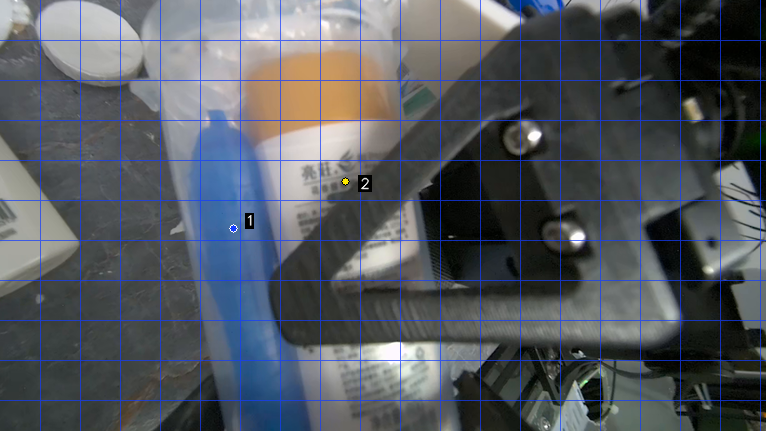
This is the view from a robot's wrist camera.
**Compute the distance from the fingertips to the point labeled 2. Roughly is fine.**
61 mm

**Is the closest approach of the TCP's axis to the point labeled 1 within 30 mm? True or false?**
false

